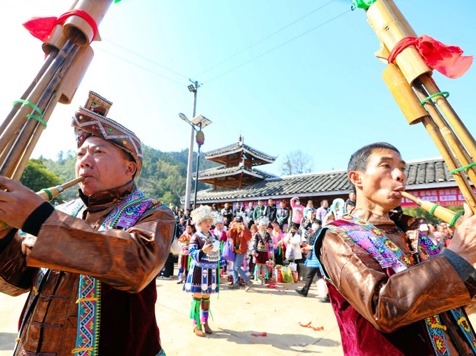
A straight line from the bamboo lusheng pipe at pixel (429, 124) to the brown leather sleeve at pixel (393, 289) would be 59.7cm long.
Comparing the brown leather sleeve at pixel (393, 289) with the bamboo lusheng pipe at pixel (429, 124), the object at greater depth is the bamboo lusheng pipe.
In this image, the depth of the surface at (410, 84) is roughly 109.4cm.
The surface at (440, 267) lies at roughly 83.6cm from the camera.
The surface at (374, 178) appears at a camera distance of 121.7cm.
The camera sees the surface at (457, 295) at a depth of 82.0cm.
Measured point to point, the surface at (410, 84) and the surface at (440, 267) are 64.2cm apart.
